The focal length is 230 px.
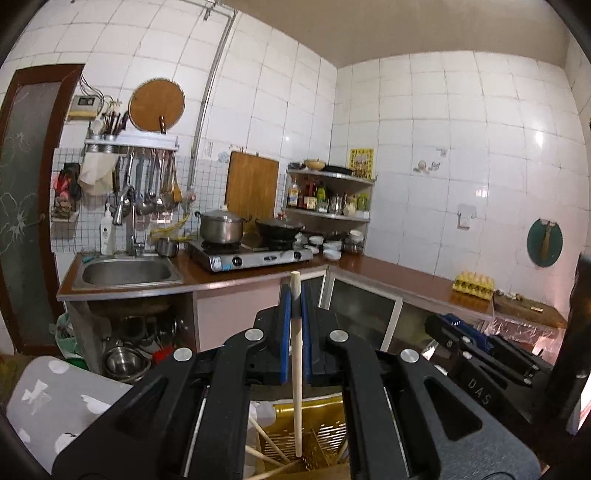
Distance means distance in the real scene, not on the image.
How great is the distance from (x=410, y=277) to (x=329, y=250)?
24.31 inches

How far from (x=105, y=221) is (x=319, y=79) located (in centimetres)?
218.9

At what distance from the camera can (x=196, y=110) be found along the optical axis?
4.010ft

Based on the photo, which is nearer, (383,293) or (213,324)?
(213,324)

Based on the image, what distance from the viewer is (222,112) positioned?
4.432 feet

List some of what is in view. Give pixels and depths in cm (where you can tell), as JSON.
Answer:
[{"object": "gold perforated utensil basket", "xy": [321, 439]}, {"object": "sink", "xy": [127, 273], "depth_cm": 82.4}, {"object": "gas stove", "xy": [251, 255], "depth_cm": 115.7}, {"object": "egg tray", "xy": [475, 284], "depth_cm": 104.5}, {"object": "pale wooden chopstick", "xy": [296, 369]}]

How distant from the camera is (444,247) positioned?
143.6 cm

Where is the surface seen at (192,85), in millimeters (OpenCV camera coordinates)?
(-674, -982, 1145)

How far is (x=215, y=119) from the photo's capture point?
1.334 m

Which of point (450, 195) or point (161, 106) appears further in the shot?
point (450, 195)

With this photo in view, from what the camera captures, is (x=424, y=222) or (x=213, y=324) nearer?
(x=213, y=324)

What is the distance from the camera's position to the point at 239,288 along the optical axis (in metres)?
1.101

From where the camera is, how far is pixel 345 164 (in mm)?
2057

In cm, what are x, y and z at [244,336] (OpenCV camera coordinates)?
(-1.9, 3.8, 7.7)

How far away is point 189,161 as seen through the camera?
1280 millimetres

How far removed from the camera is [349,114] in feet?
6.550

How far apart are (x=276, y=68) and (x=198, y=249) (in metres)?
1.572

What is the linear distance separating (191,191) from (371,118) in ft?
5.446
